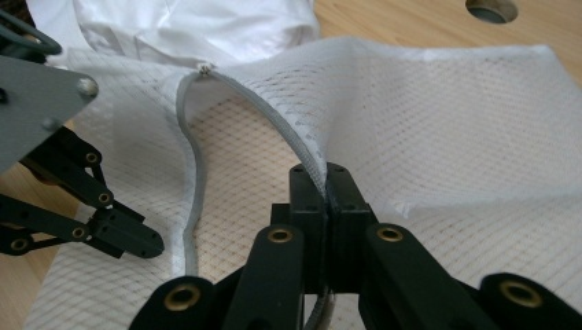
Q: How far back from the lens is pixel (467, 46)? In mm, please. Reply in plain English.
A: I'd say 279 mm.
Q: I need to know which is nearer the camera, pixel (45, 21) or pixel (118, 139). Reply in plain English.
A: Pixel (118, 139) is closer to the camera.
Q: Is pixel (55, 201) further back in the scene than pixel (276, 266)? Answer yes or no.
A: Yes
Q: Distance from pixel (467, 46) to pixel (423, 81)? In mm, please. Reply in plain English.
A: About 71 mm.
Q: How far back from the lens is pixel (423, 81)? In mm, please. Reply in plain English.
A: It's 254 mm away.
Q: How far do you reckon pixel (121, 281) is from pixel (276, 266)? In mm, please. Reply in plain English.
A: My estimate is 159 mm.
Q: At what distance from the camera does pixel (121, 281) appear? In mm, please. Reply in plain English.
A: Depth: 177 mm.
